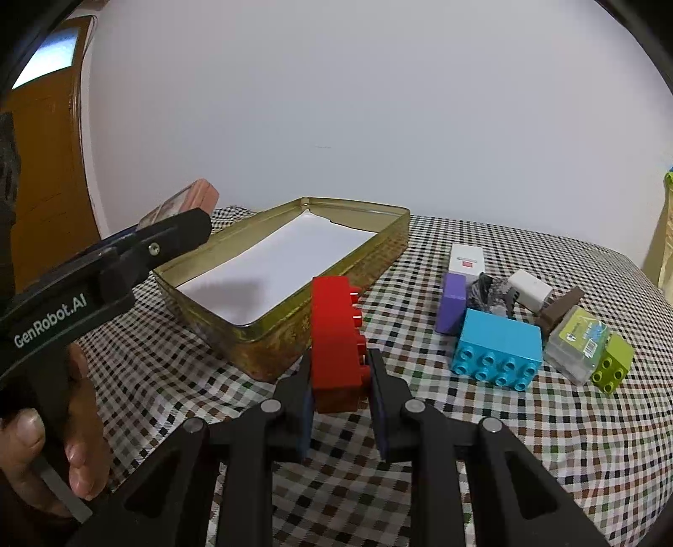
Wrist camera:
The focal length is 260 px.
The side of the image the red brick at pixel x=336, y=336 must move toward to reach the blue brick at pixel x=498, y=349 is the right.
Going from the red brick at pixel x=336, y=336 to the white box at pixel x=466, y=260 in camera left/right, up/down and forward/back terms: 4.7 inches to the right, 1.9 inches up and 4.5 inches forward.
The purple block at pixel x=452, y=303, as compared with the red brick at pixel x=336, y=336, is found further to the right in the image.
Along the image's vertical axis, the blue brick at pixel x=498, y=349 is displaced from the white box at pixel x=466, y=260 in this direction: down.
the depth move for the blue brick at pixel x=498, y=349 to reach the white box at pixel x=466, y=260, relative to the camera, is farther
toward the purple block at pixel x=452, y=303, the camera-relative depth direction for the red brick at pixel x=336, y=336: farther
